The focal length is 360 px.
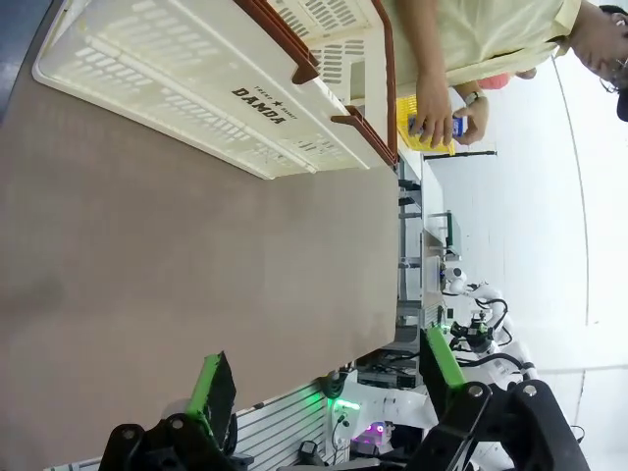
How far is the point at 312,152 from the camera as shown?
1.387ft

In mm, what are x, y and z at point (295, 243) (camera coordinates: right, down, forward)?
(-35, 4, 622)

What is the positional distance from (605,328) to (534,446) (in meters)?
5.033

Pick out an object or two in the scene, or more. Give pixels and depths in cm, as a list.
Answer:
- brown table (197, 285): 41.4 cm

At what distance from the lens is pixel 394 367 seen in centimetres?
290.8

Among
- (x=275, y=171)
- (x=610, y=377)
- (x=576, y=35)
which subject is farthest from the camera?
(x=610, y=377)

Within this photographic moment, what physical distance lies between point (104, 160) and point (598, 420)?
549.1cm

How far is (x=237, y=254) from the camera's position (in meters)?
0.484

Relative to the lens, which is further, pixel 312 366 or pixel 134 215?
pixel 312 366

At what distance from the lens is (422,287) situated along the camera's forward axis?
2.557 metres

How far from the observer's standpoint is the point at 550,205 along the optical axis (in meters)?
3.890

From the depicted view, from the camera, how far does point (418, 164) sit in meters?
1.666

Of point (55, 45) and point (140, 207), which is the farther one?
point (140, 207)

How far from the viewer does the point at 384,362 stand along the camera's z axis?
9.796 ft

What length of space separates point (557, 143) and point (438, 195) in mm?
2286

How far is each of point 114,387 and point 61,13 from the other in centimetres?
36.5

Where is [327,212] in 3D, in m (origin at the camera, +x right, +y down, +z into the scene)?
(0.024, -0.060, 0.739)

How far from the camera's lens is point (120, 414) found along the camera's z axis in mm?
297
